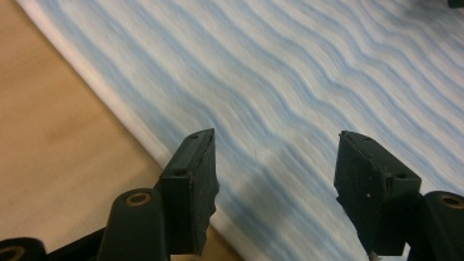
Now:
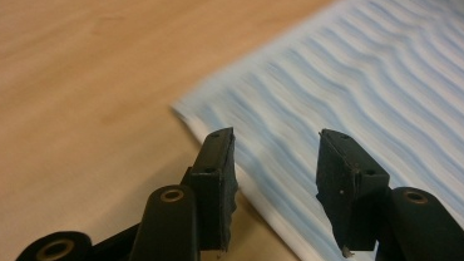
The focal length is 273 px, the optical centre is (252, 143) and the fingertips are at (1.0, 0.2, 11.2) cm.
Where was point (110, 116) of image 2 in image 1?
[57, 132]
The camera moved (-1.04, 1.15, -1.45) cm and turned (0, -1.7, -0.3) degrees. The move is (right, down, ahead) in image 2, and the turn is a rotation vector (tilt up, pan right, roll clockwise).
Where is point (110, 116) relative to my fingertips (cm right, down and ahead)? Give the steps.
Match in image 1: (57, 132)
Lens distortion: small
Without the rotation = (57, 132) rotated by (0, 1.7, 0.3) degrees = (69, 131)
Disparity in x = 69 − 110 = -41 px
Pixels from centre = 69 − 252 = -183 px
Depth = (focal length × move right − pixels from centre × move ahead) / disparity = (273 × (-1.04) − (-183) × (-1.45)) / (-41) = (-283.92 − 265.35) / (-41) = -549.27 / (-41) = 13.4 cm
Right of the camera = (x − centre x) × depth / focal length = (110 − 252) × 13.4 / 273 = -7.0 cm
Down from the camera = (y − centre y) × depth / focal length = (116 − 143) × 13.4 / 273 = -1.3 cm
From the fingertips = (right, down, depth) − fingertips = (-7.0, -1.3, 13.4) − (1.0, 0.2, 11.2) = (-8.0, -1.5, 2.2) cm
Between the fingers? no
